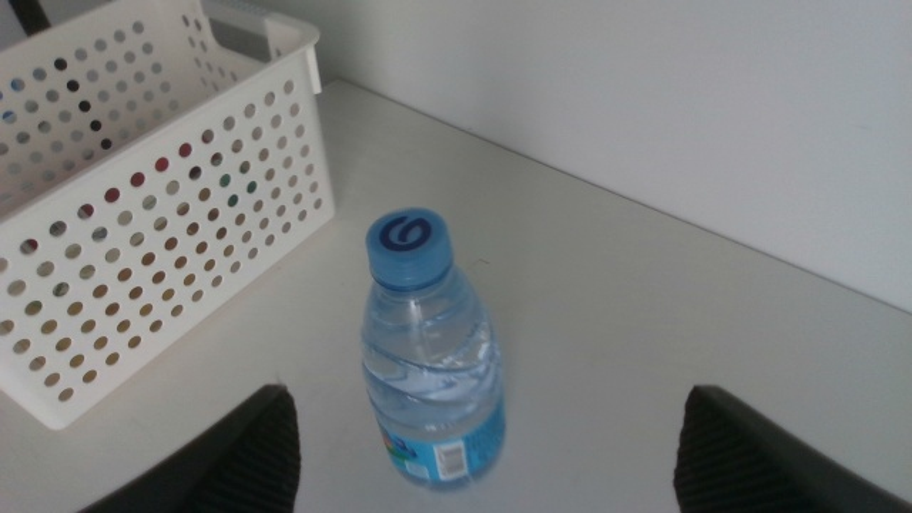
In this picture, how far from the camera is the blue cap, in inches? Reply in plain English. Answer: It's about 9.1 inches away.
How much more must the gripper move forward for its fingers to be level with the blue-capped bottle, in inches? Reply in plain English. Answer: 4.8 inches more.
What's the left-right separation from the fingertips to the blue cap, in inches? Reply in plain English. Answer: I'd say 0.9 inches to the left.
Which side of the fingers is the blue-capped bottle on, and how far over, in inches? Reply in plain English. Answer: 0.7 inches to the left, roughly.
